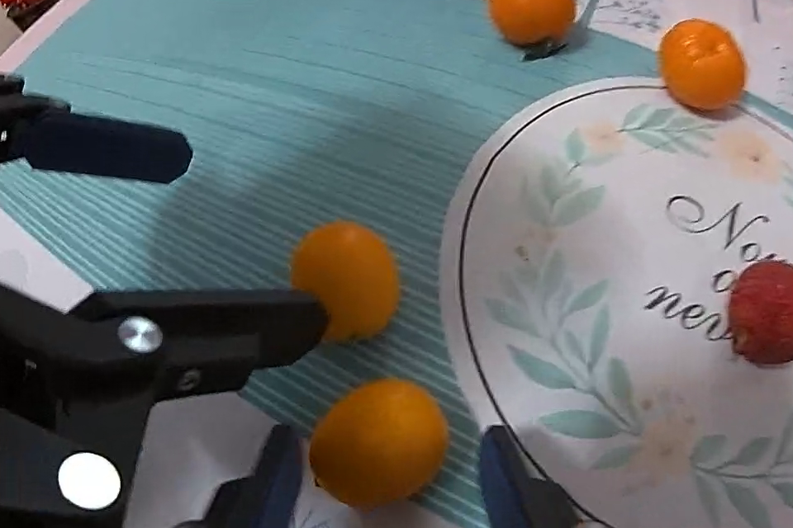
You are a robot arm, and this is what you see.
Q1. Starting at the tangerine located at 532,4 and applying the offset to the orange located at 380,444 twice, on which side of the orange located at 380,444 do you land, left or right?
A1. left

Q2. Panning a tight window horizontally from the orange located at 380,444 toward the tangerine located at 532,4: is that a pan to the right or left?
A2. right

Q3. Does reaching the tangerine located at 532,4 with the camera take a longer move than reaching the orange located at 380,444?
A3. yes

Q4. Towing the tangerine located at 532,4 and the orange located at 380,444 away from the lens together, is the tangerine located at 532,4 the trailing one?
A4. no

